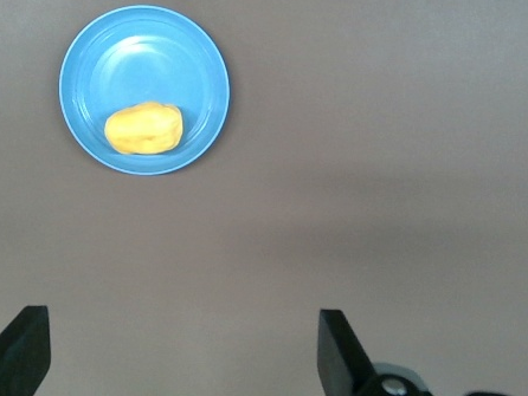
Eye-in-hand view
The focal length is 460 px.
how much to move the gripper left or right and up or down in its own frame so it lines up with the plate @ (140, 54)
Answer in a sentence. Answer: The alignment correction needed for the plate @ (140, 54) in the end effector's frame is 3.1 inches left and 5.1 inches up.
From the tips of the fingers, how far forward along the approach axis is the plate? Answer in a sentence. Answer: Depth-wise, along the approach, the plate lies in front of the fingers by 15.8 inches.
